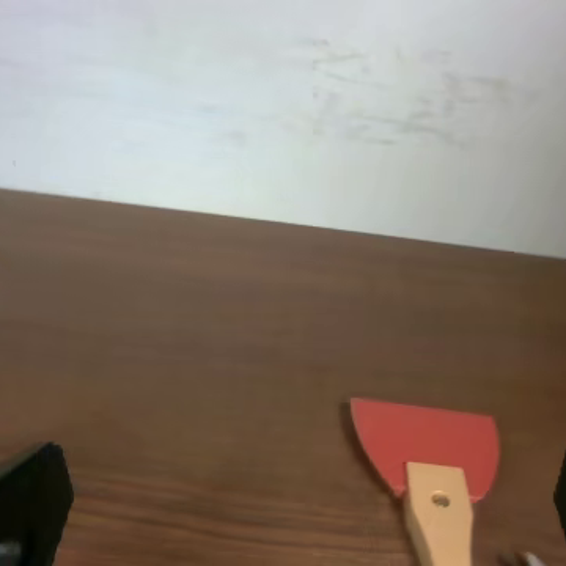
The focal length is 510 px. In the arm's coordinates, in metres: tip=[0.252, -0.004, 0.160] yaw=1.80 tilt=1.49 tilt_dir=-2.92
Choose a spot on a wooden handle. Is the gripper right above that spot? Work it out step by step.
Wooden handle: pixel (436, 500)
Going straight down, the gripper lands: below the image
Error right in the image ~ 0.092 m
Error up in the image ~ 0.126 m
Image right, in the arm's axes = (cos(yaw), sin(yaw)) = (cos(1.80), sin(1.80)) = (-0.227, 0.974)
Image up, in the arm's axes = (-sin(yaw), cos(yaw)) = (-0.974, -0.227)
Move = error right * image right + error up * image up = 0.092 * (-0.227, 0.974) + 0.126 * (-0.974, -0.227) = (-0.144, 0.061) m
Goal = tip + move = (0.252, -0.004) + (-0.144, 0.061) = (0.108, 0.057) m
Distance to move = sqrt((-0.144)**2 + 0.061**2) = 0.156 m
Lined up (within 0.02 m)? 0.156 >= 0.02, so no
